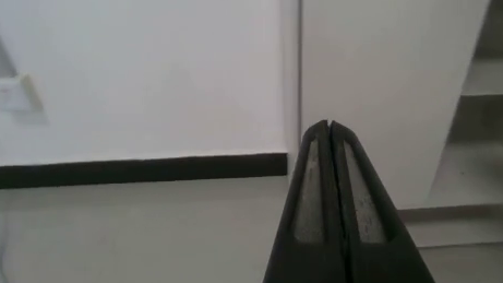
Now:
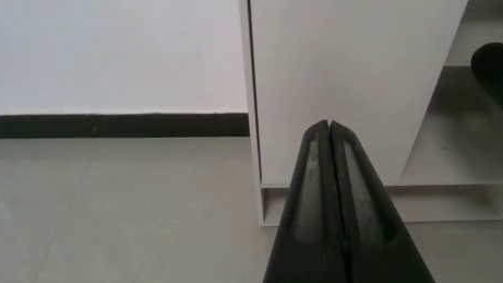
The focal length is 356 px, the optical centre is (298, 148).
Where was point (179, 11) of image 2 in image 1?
[220, 63]
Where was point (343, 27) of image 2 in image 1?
[381, 67]
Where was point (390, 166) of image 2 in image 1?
[415, 191]
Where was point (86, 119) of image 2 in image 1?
[128, 164]
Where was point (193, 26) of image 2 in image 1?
[232, 76]
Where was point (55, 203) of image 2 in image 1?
[99, 245]
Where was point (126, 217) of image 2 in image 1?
[168, 255]
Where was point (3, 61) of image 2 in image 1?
[59, 114]
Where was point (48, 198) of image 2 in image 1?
[93, 240]
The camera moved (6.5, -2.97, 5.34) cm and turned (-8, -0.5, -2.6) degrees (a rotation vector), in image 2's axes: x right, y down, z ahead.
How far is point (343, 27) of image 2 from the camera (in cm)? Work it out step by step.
In image 1: (381, 67)
Lens distortion: small
Corrected for the turn = (381, 67) rotated by (8, 0.5, 2.6) degrees = (393, 17)
Parallax in x = 393 - 343 = 50 px
Pixels from centre = 393 - 298 = 95 px
Depth = (focal length * move right - pixels from centre * move ahead) / parallax = (356 * 6.5 - 95 * 5.34) / 50 = (2314 - 507.3) / 50 = 1806.7 / 50 = 36.1 cm
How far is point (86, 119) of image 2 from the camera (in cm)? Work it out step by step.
In image 1: (128, 164)
Lens distortion: small
Corrected for the turn = (128, 164) rotated by (8, 0.5, 2.6) degrees = (132, 107)
Parallax in x = 132 - 86 = 46 px
Pixels from centre = 132 - 298 = -166 px
Depth = (focal length * move right - pixels from centre * move ahead) / parallax = (356 * 6.5 - (-166) * 5.34) / 46 = (2314 - (-886.44)) / 46 = 3200.44 / 46 = 69.6 cm
